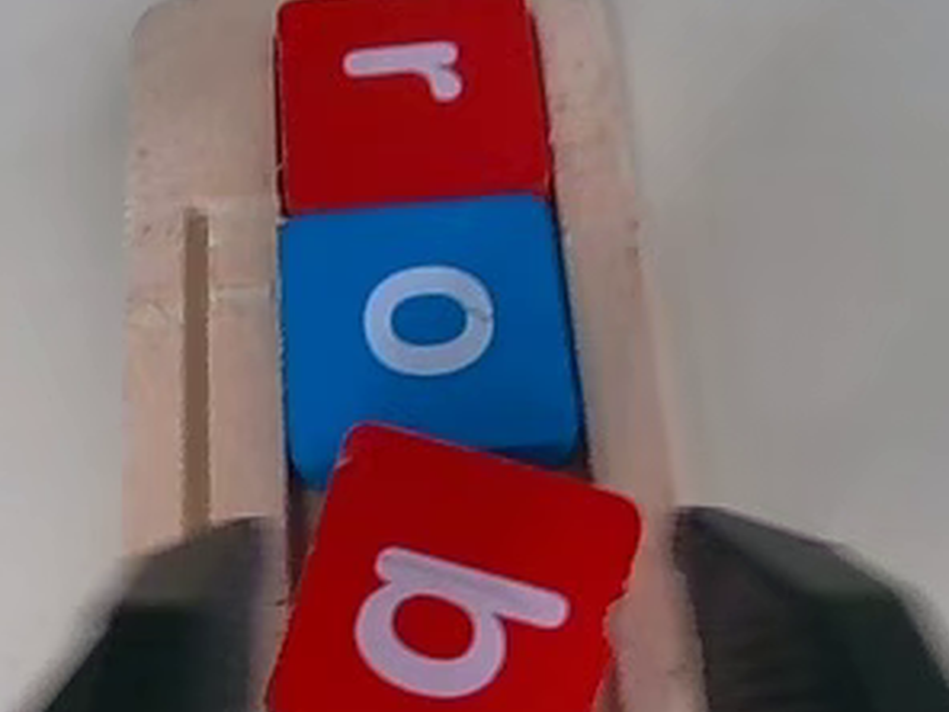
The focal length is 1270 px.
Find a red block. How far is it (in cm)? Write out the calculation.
Location: (463, 578)
Edge pixels: (304, 565), (606, 654)
Size in pixels = sqrt((606 - 304)^2 + (654 - 565)^2) = 315 px
Real size: about 2.7 cm
Distance from the camera = focal length * real size / size in pixels = 1270 * 2.7 / 315 = 10.9 cm
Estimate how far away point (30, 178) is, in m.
0.164
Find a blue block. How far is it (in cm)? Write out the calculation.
Location: (424, 322)
Edge pixels: (283, 352), (570, 325)
Size in pixels = sqrt((570 - 283)^2 + (352 - 325)^2) = 288 px
Real size: about 2.9 cm
Distance from the camera = focal length * real size / size in pixels = 1270 * 2.9 / 288 = 12.8 cm
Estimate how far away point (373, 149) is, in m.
0.140
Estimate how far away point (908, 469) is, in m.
0.138
